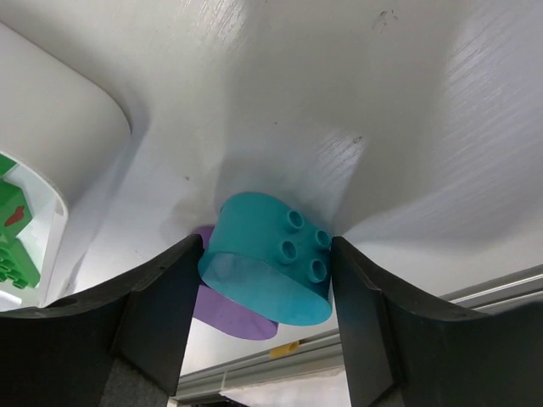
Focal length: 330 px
how far behind pixel (97, 47), depth-wise, is pixel (339, 370)? Report lengths in cm. A rough figure will do. Number only. -> 15
how far behind pixel (370, 28), depth-wise, is pixel (341, 187)? Report lengths in cm. A rough figure will do. Number only. -> 4
Tell me the distance between the camera and pixel (62, 239). Report lengths in cm. A rough figure will do. Number only. -> 13
I'd like the distance from the camera to pixel (530, 181). Report lengths in cm. A rough figure will do. Number only. -> 11
What is the true 3D distance from pixel (341, 187) to pixel (62, 239)? Report lengths in cm. A rough figure will do. Number only. -> 11
